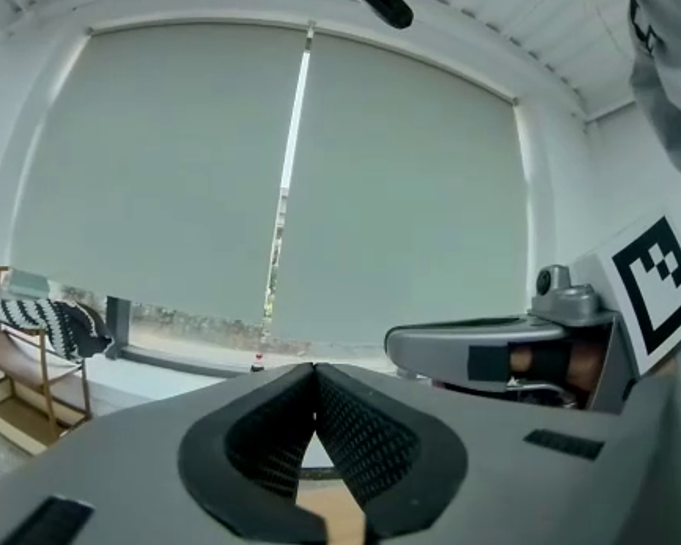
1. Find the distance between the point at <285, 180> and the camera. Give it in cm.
115.2 cm
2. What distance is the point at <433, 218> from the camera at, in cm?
138.7 cm
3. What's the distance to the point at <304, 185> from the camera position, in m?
1.179 m
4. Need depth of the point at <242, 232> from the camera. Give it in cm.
110.3 cm
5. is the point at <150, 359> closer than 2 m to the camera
yes
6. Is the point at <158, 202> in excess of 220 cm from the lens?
no
